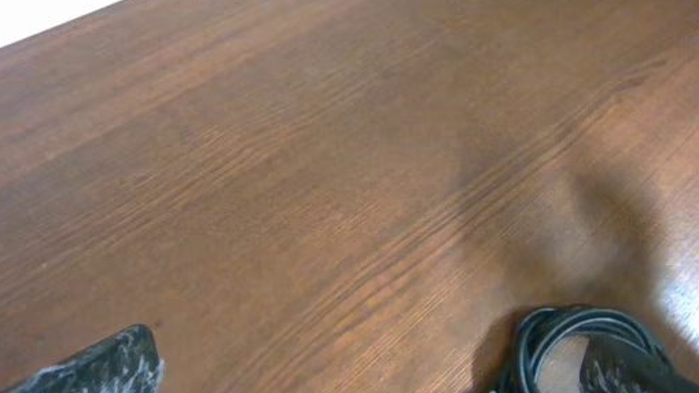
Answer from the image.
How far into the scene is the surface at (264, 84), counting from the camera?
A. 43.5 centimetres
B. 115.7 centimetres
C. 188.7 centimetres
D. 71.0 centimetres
A
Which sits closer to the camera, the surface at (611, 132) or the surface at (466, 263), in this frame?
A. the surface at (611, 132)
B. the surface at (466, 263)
B
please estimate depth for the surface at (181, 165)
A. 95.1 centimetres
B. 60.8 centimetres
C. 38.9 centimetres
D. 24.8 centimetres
C
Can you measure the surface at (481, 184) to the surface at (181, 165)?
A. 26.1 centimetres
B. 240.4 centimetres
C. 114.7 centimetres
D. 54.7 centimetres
A
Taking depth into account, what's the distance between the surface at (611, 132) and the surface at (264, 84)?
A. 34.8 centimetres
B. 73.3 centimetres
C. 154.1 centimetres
A
